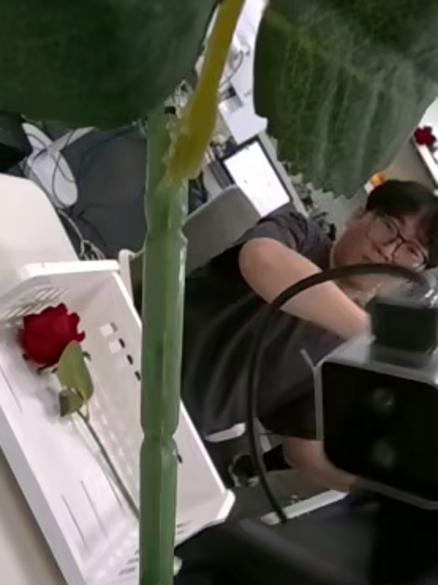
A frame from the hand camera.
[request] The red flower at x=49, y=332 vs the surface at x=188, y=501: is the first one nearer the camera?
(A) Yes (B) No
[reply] (A) Yes
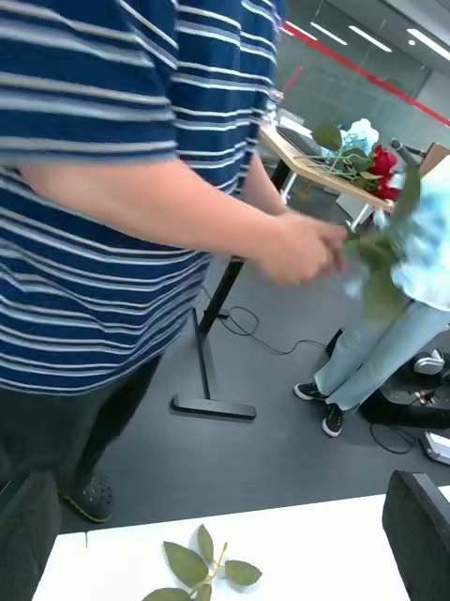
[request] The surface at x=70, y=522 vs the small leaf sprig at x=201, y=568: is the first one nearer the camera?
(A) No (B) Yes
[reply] (A) No
